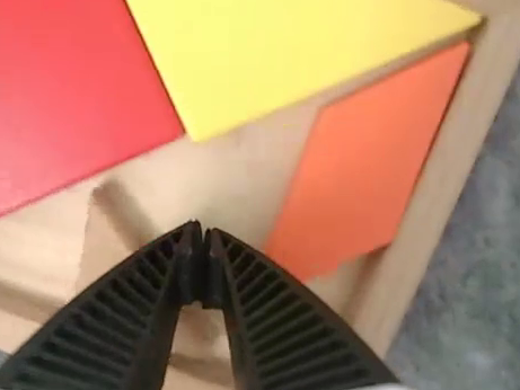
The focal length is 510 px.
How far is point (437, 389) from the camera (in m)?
0.134
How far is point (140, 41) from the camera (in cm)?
11.2
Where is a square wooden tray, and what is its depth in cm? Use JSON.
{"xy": [500, 81], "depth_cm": 11.6}
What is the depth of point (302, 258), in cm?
12.3
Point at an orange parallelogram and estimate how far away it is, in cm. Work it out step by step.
Position in the image: (364, 171)
Opposite edges: (311, 131), (417, 174)
Span in pixels = sqrt((417 - 311)**2 + (174 - 131)**2) = 114 px
Real span ~ 2.6 cm
Depth = focal length * real span / span in pixels = 510 * 2.6 / 114 = 11.6 cm
